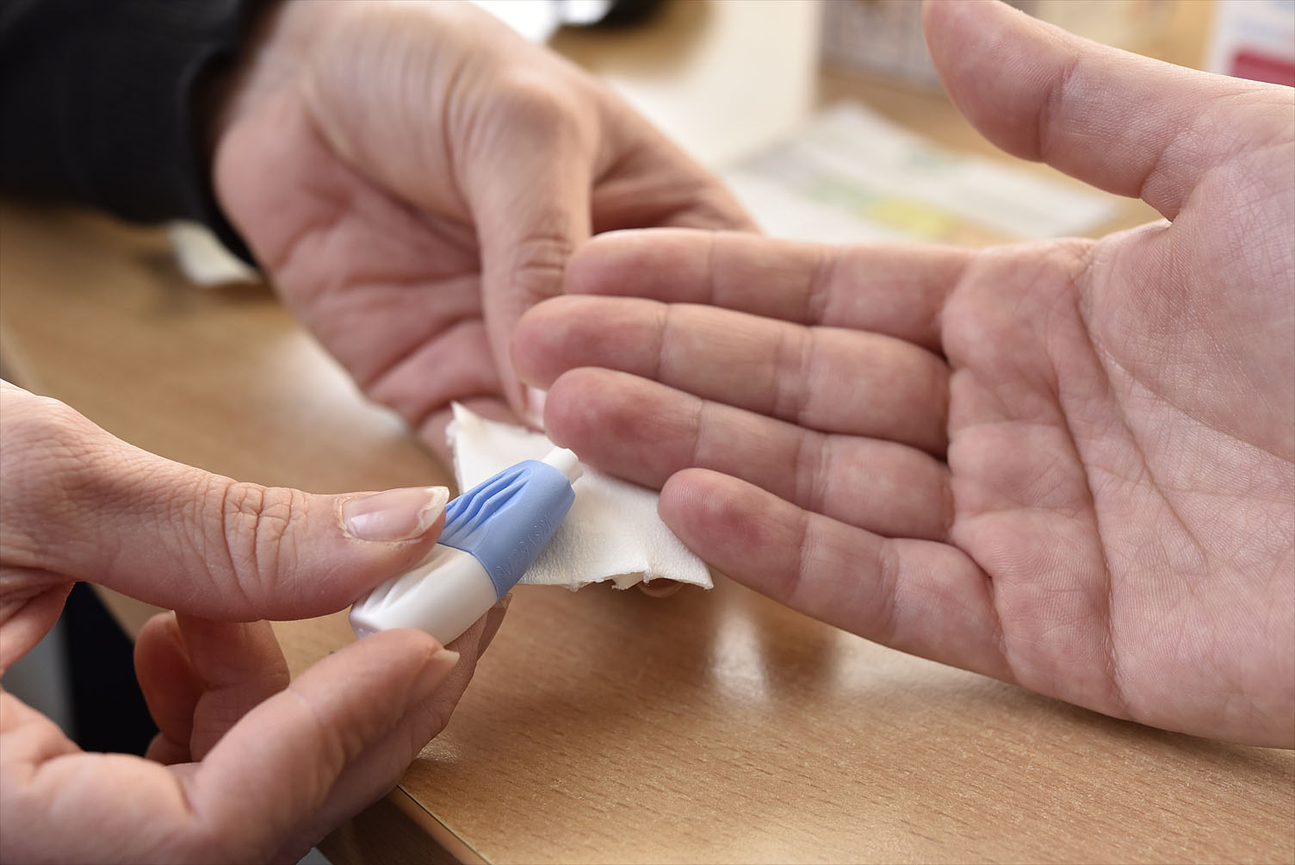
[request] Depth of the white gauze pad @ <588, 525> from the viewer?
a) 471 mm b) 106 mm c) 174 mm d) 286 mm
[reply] d
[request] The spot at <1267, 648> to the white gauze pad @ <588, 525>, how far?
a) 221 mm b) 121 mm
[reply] b
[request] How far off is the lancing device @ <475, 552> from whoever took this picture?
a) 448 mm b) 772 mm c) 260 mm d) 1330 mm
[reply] c
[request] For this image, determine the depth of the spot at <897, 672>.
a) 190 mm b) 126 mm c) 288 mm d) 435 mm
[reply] c
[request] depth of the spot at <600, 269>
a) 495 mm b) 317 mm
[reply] b
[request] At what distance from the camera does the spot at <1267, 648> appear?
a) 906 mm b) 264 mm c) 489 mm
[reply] b
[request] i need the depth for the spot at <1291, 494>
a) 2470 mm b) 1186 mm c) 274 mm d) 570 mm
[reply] c
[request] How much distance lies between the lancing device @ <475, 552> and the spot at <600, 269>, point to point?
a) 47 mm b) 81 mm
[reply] b
